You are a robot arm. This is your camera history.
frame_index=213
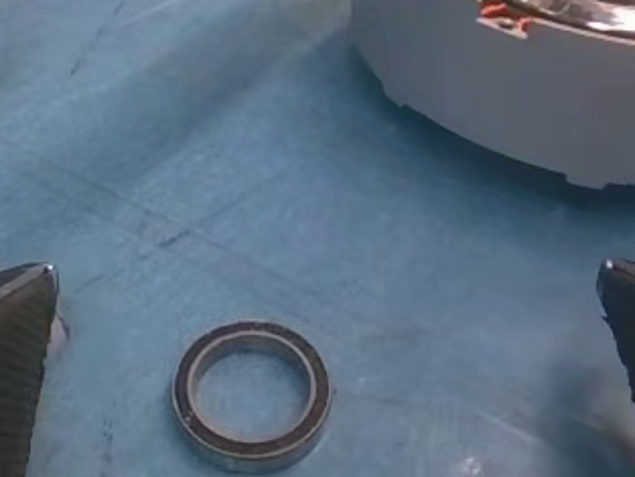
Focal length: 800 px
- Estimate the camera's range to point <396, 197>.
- about 0.132m
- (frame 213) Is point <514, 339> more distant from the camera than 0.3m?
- no
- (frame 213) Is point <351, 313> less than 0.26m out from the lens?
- yes
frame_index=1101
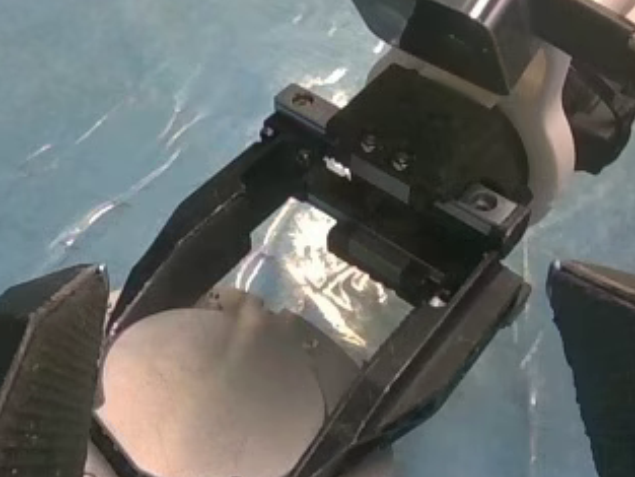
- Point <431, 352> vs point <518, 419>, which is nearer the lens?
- point <431, 352>
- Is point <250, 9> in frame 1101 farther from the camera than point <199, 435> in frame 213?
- yes
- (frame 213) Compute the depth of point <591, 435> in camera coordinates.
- about 0.103m
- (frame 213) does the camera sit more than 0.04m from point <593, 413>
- yes
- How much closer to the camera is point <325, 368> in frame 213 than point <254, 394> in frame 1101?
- 0.082m
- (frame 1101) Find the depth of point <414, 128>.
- about 0.206m
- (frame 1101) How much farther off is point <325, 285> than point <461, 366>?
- about 0.121m
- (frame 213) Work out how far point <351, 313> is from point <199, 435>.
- about 0.029m
